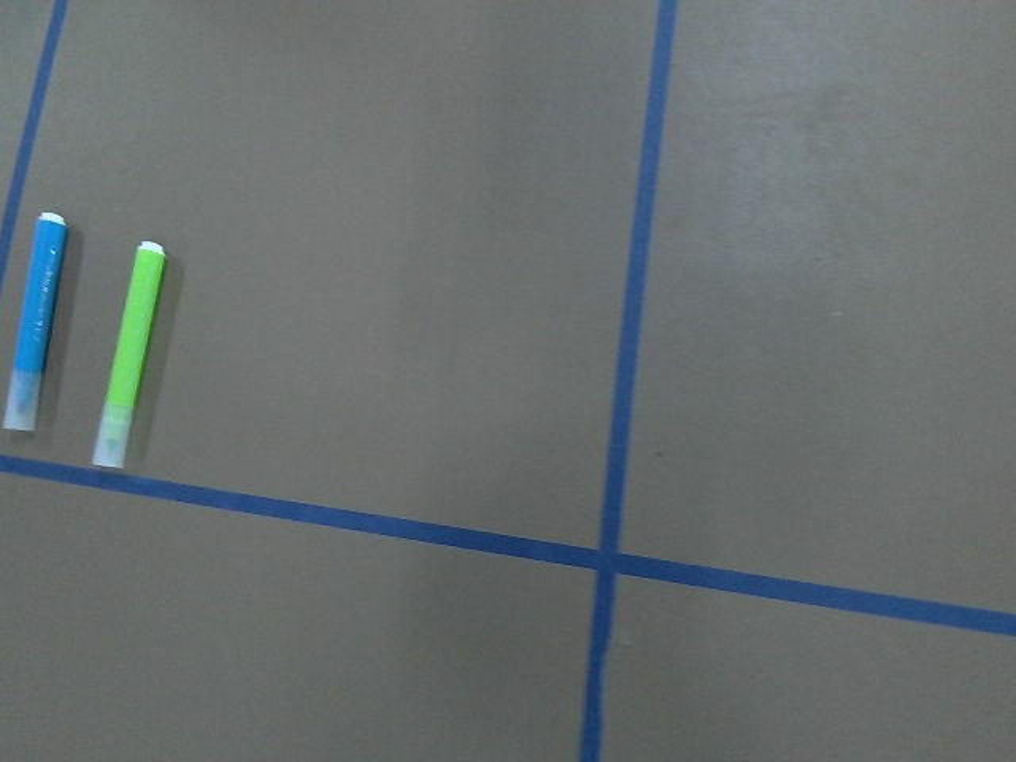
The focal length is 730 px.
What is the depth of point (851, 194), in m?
0.379
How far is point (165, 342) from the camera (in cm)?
43.7
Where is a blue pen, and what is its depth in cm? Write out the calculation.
Location: (51, 229)
Endpoints: (18, 429), (54, 213)
Size in the image = sqrt((54 - 18)^2 + (429 - 213)^2) = 219 px
Physical size: about 13.3 cm
Distance from the camera = focal length * physical size / size in the image = 730 * 13.3 / 219 = 44.3 cm
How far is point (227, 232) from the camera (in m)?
0.441
